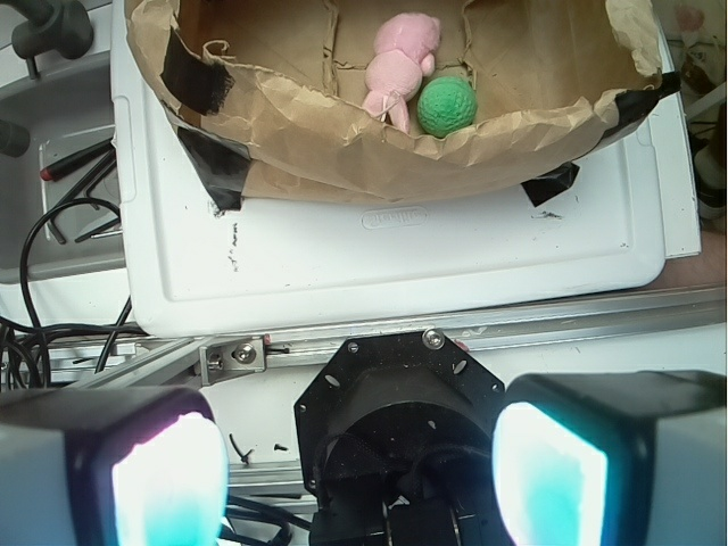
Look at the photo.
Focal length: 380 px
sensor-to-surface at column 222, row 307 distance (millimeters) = 295
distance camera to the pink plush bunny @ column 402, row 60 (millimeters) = 241
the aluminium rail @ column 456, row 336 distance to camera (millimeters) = 287
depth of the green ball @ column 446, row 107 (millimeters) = 245
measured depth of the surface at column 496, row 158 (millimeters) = 165
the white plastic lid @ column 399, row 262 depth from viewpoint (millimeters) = 285
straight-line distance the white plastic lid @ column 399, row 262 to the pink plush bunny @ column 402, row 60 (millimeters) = 138
